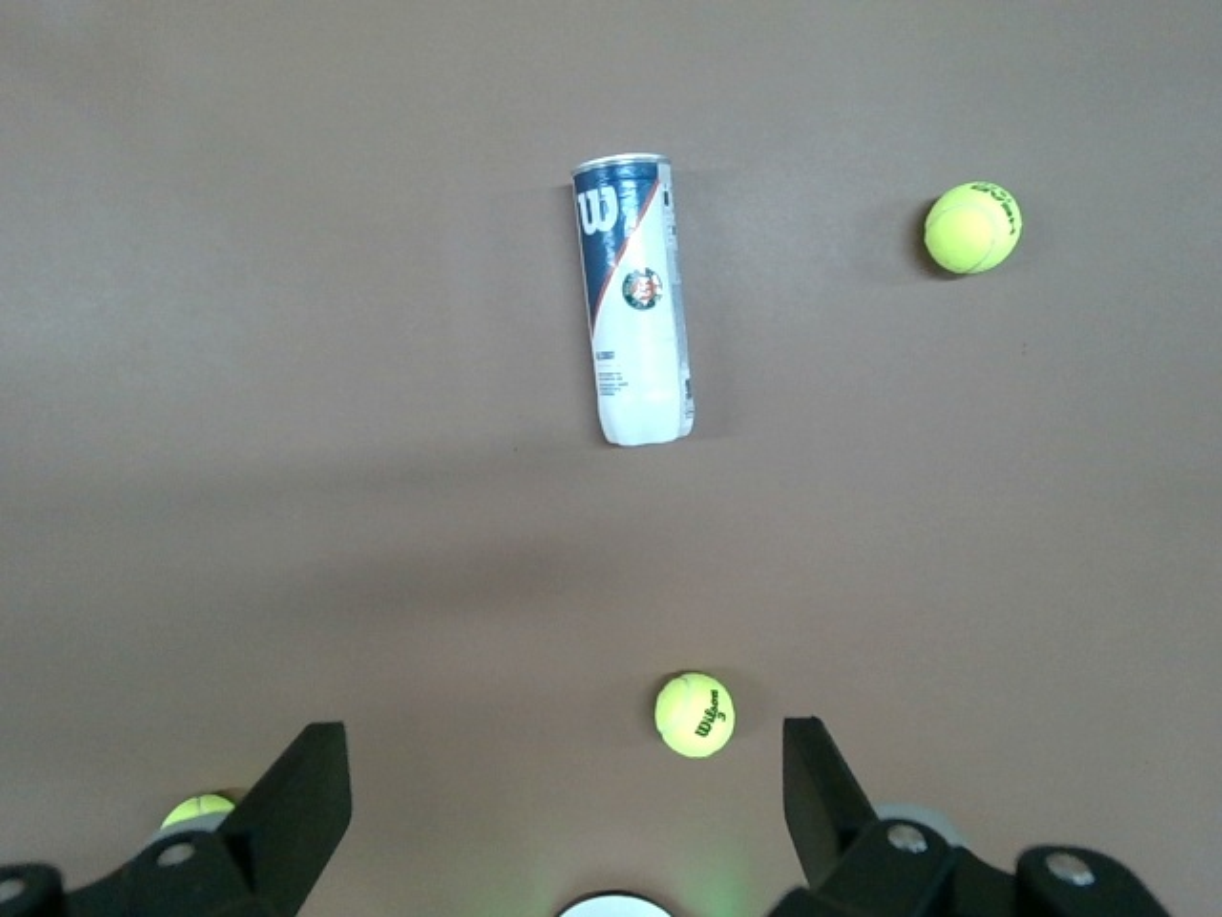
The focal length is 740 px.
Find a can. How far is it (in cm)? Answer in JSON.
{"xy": [621, 191], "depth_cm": 52.4}
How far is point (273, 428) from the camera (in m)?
0.628
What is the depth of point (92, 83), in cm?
57.8
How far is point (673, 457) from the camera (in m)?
0.630
